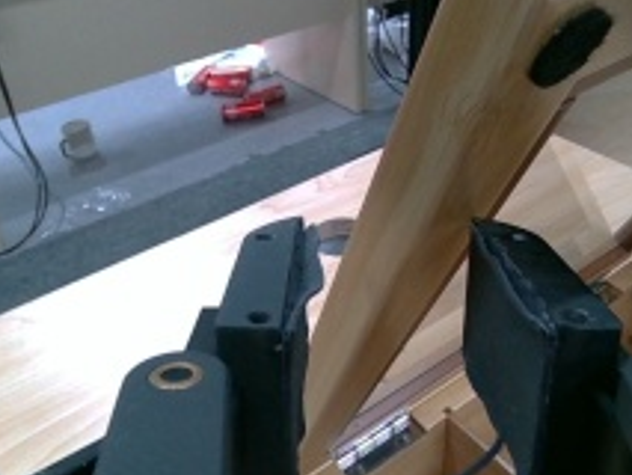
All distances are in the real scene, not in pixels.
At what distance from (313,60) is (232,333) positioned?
2.286 metres

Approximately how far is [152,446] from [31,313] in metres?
0.440

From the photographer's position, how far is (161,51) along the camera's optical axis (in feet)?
5.502

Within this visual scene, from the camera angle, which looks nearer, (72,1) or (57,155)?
(72,1)

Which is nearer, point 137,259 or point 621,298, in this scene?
point 621,298

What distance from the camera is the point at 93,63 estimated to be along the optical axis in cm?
157.6

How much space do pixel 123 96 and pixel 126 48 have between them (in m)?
0.801

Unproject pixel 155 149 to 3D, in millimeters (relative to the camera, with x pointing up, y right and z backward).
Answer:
(274, -499, -2028)

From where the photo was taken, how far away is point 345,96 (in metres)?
2.198

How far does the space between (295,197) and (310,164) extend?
1363 millimetres

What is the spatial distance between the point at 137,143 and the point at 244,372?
2.097 m

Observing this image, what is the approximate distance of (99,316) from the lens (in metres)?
0.449

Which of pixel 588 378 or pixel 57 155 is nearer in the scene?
pixel 588 378

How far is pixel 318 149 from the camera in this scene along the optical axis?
1.965m

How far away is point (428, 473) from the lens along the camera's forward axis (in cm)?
28.6

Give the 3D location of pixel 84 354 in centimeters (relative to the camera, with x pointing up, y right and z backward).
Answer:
(-7.6, -15.0, -42.0)

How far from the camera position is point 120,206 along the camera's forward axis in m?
1.778

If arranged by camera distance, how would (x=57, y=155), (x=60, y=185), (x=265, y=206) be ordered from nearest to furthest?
(x=265, y=206) < (x=60, y=185) < (x=57, y=155)

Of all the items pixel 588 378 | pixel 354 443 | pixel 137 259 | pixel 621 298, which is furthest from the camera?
pixel 137 259

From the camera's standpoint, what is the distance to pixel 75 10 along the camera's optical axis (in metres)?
1.487

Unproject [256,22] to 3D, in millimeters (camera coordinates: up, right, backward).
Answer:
(603, -165, -1809)

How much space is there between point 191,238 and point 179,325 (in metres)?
0.098

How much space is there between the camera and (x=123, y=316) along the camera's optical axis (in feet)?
1.467
